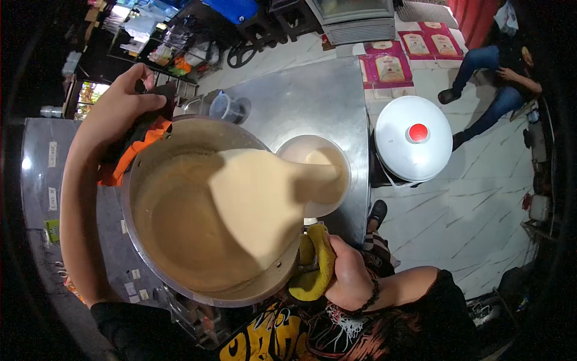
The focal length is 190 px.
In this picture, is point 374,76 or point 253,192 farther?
point 374,76

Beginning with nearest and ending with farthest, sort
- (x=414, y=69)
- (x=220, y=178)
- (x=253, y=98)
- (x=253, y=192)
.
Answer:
(x=253, y=192) → (x=220, y=178) → (x=253, y=98) → (x=414, y=69)

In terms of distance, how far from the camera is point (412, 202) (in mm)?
1014

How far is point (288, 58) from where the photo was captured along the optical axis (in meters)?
1.50

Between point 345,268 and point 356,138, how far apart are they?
410 millimetres

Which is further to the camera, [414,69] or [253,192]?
[414,69]

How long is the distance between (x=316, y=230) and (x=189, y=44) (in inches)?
83.69

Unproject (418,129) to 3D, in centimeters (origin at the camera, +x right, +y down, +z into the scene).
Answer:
(36.4, -11.9, 39.7)

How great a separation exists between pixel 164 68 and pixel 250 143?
202.8cm

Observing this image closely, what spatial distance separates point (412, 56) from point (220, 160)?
5.107 feet

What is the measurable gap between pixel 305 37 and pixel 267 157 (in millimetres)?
1690

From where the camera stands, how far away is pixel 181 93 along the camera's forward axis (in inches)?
74.88

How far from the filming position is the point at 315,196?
0.38m

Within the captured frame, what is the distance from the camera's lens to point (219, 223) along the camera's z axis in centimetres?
36.4

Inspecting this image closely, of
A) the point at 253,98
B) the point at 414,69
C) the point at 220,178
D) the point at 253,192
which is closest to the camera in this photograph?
the point at 253,192

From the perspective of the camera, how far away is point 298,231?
294 mm

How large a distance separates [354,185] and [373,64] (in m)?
1.17

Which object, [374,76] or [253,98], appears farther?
[374,76]

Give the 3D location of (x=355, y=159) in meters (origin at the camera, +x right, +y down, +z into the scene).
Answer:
(0.209, -0.041, 0.520)

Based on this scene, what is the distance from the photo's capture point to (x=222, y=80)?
5.706ft

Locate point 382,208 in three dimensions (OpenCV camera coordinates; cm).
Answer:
(66.6, 24.1, 113.1)

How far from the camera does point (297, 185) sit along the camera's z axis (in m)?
0.32

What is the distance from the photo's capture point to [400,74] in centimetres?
104.4
